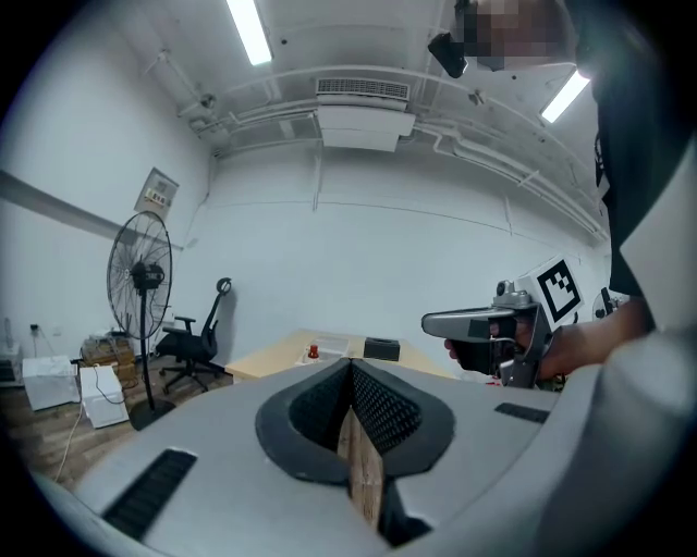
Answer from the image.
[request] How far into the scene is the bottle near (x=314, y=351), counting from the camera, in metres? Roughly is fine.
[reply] The depth is 0.63 metres.
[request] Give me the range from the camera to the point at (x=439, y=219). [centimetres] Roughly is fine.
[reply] The point at (x=439, y=219) sits about 171 centimetres away.
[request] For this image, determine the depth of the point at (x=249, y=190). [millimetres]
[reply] I'd say 1841 millimetres.
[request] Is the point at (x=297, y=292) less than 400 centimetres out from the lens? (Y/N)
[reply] Y
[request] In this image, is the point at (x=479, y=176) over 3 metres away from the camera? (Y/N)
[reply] N
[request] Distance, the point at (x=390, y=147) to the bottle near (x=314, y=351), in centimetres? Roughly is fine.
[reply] I'd say 217 centimetres.
